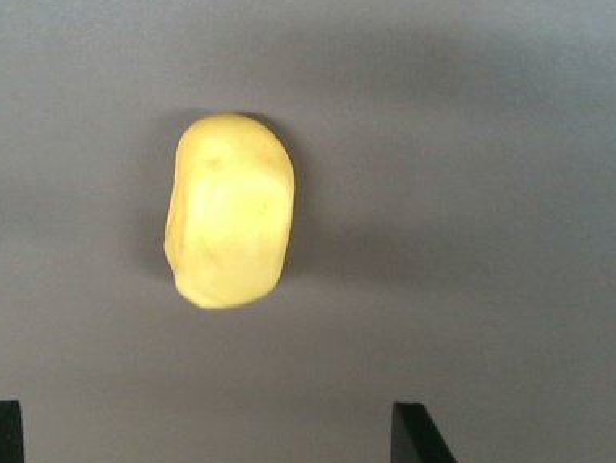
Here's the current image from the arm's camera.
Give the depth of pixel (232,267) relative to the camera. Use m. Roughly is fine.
The estimated depth of pixel (232,267) from the camera is 0.27 m.
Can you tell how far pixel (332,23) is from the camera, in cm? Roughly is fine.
The distance between the lens and pixel (332,23) is 29 cm.
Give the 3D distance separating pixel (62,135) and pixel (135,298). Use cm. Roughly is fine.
The real-world distance between pixel (62,135) and pixel (135,298) is approximately 9 cm.
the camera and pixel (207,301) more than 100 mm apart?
Yes
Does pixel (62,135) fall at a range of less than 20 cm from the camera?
No
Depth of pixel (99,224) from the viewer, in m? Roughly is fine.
From the viewpoint of this photo, pixel (99,224) is 0.31 m away.
